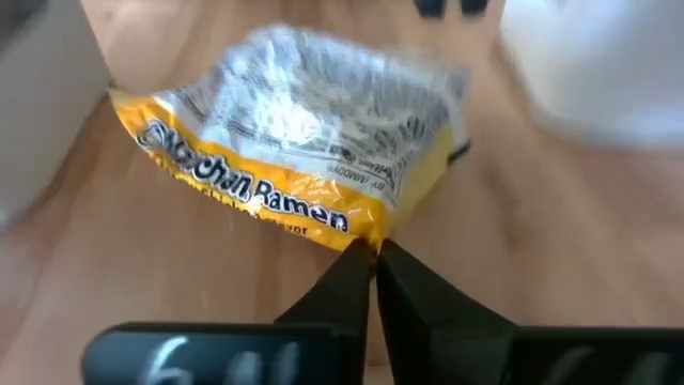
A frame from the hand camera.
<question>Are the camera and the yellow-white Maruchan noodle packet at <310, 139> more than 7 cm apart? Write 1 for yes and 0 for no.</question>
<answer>1</answer>
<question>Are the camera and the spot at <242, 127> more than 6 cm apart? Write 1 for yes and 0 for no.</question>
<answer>1</answer>
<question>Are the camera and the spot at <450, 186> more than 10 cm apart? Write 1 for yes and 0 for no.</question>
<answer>1</answer>
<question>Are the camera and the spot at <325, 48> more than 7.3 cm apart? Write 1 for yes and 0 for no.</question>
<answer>1</answer>
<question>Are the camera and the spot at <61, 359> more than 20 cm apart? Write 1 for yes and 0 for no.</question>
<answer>0</answer>
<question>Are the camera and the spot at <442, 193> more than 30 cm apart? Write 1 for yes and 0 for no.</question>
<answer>0</answer>
